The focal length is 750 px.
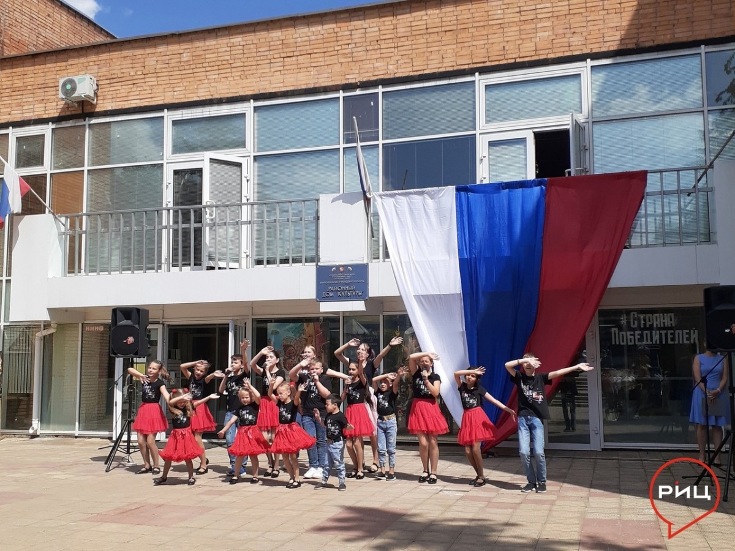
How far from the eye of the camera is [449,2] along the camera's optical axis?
1324 cm

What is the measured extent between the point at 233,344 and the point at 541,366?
18.0 ft

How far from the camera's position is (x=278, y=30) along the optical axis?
14.2 metres

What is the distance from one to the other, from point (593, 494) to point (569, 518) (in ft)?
4.29

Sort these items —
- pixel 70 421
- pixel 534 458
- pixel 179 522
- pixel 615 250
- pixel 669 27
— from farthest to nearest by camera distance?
pixel 70 421 > pixel 669 27 > pixel 615 250 > pixel 534 458 > pixel 179 522

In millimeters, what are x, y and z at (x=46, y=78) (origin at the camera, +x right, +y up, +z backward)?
(-6665, 4086, -15602)

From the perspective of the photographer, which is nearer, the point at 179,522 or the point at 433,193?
the point at 179,522

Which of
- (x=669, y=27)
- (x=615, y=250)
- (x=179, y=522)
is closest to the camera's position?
(x=179, y=522)

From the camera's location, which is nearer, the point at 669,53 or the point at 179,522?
the point at 179,522

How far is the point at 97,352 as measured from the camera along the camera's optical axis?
1451 centimetres

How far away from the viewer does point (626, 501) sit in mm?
7906

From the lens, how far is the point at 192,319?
45.4ft

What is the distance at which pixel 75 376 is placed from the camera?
14.6m

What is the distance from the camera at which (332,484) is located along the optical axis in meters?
9.23

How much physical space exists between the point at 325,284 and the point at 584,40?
19.4ft

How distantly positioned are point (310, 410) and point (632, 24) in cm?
827

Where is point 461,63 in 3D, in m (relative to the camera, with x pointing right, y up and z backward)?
(1.64, 3.70, -13.16)

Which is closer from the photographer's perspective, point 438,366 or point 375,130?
point 438,366

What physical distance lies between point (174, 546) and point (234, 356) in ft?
14.7

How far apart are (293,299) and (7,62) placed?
8.83 meters

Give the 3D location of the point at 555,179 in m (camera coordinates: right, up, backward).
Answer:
(2.68, 1.37, -10.70)

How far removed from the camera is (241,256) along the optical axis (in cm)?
1309

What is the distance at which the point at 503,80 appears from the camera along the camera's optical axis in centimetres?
1291
